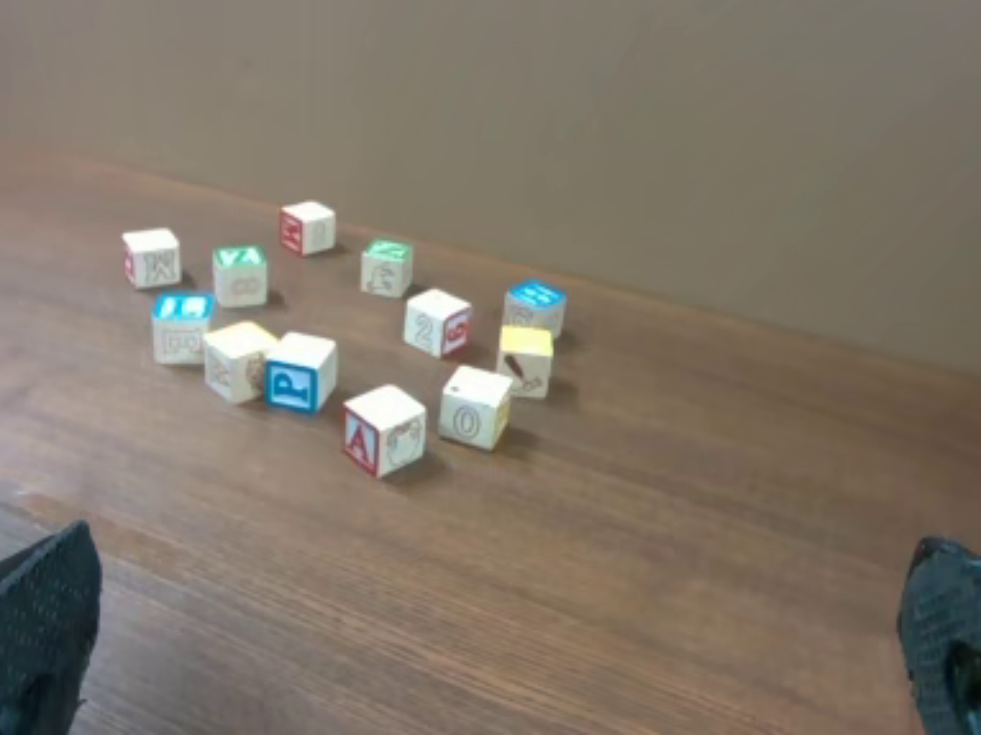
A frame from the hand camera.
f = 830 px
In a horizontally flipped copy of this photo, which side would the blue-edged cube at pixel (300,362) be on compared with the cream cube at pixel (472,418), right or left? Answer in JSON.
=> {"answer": "right"}
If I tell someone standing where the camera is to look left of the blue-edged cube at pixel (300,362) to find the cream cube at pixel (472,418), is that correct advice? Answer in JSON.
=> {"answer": "no"}
